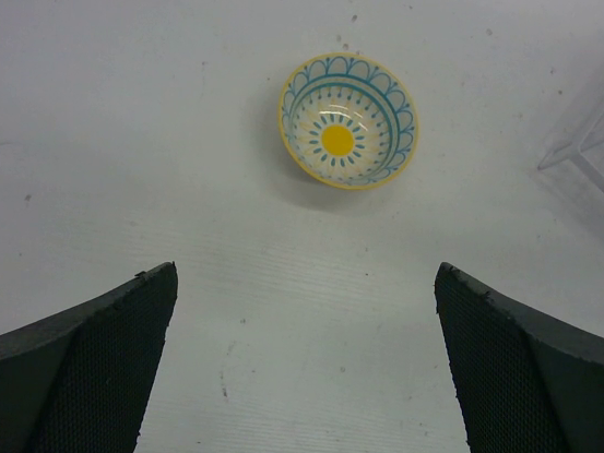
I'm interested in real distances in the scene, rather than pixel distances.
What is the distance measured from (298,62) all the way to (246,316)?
9.57 inches

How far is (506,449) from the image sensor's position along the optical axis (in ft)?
0.29

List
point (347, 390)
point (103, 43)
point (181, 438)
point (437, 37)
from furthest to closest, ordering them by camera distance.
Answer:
point (437, 37) → point (103, 43) → point (347, 390) → point (181, 438)

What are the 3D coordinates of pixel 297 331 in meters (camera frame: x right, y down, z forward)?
(-0.003, 0.087, 0.355)

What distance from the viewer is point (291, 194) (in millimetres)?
380

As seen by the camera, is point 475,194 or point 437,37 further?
point 437,37

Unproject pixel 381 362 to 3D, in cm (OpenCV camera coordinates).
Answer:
(6.9, 11.7, 36.3)

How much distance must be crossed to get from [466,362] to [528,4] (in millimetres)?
538

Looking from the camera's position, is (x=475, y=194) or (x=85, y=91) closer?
(x=85, y=91)

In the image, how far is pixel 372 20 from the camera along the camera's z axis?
441 mm

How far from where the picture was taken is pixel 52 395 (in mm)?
87

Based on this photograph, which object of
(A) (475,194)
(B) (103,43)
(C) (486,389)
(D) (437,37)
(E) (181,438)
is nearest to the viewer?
(C) (486,389)

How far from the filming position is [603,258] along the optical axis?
1.428ft

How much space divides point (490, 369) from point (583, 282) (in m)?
0.41

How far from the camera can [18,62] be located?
0.36 m

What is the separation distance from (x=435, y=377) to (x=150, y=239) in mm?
270

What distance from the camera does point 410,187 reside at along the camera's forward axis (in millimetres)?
406

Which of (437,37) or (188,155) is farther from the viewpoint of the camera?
(437,37)

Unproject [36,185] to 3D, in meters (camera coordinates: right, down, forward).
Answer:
(-0.207, -0.032, 0.341)

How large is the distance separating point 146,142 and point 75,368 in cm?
30.1

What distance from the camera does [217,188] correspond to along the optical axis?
1.208 feet

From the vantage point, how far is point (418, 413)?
36.0 centimetres

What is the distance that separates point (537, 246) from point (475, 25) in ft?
0.84
